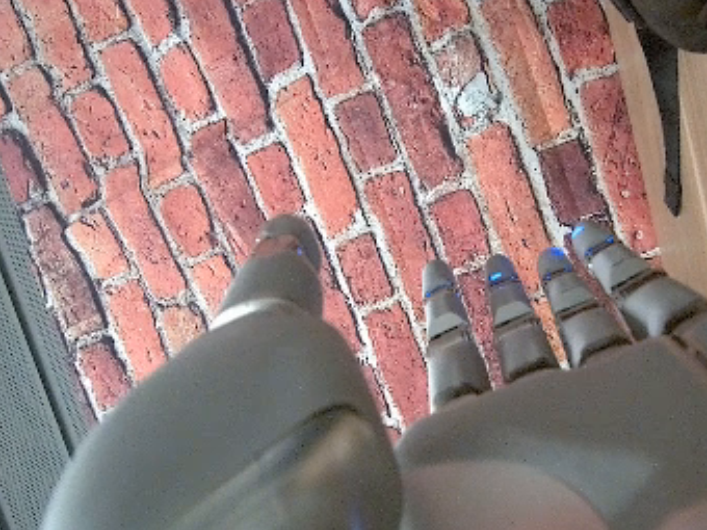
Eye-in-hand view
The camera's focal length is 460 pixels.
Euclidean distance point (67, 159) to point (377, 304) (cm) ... 45.5
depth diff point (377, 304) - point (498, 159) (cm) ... 9.1
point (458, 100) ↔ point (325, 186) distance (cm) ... 19.3
